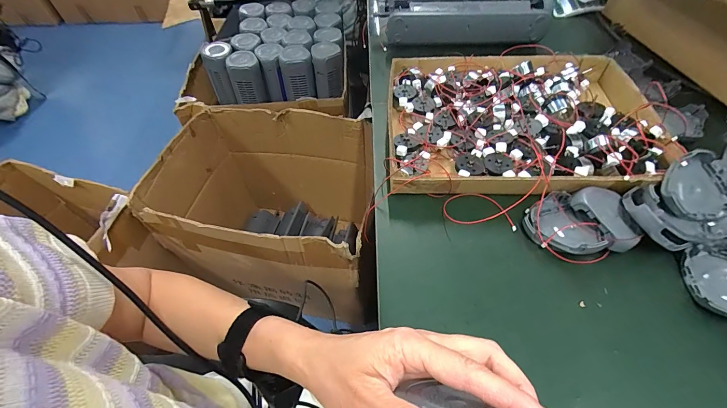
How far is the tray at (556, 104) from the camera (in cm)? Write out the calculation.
Edges: (388, 152), (682, 147)
Actual size ≈ 43.8 cm
Apparent size = √((682 - 388)² + (152 - 147)²) = 294 px
Focal length ≈ 320 px
Distance = focal length × actual size / apparent size = 320 × 43.8 / 294 = 47.7 cm
